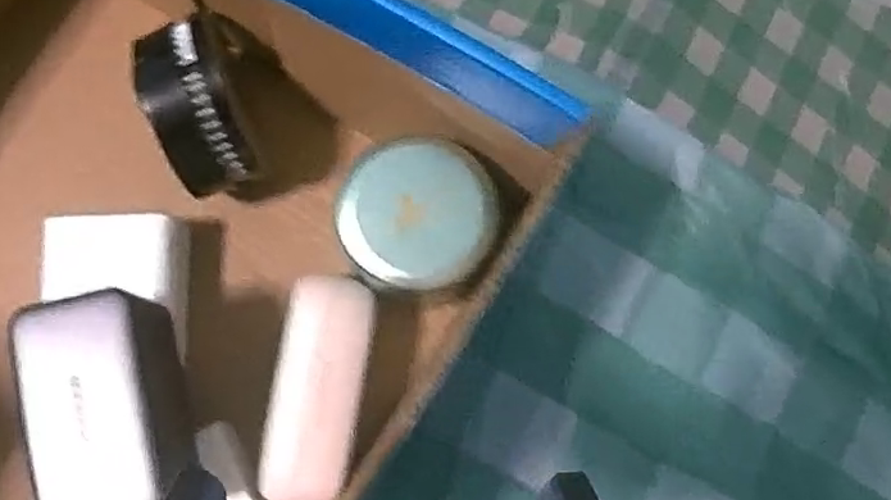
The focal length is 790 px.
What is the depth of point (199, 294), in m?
0.272
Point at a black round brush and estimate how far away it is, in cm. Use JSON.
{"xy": [196, 101], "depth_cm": 22.2}
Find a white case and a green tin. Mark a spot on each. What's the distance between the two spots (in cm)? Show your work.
White case: pixel (314, 392), depth ≈ 23.3 cm
Green tin: pixel (417, 213), depth ≈ 20.8 cm
Difference in the image plane ≈ 5.8 cm
Depth difference = 23.3 - 20.8 = 2.5 cm
Straight-line distance = √(difference in the image plane² + depth difference²) = √(5.8² + 2.5²) = 6.3 cm
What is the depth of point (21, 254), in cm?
27.7
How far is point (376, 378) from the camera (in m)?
0.265
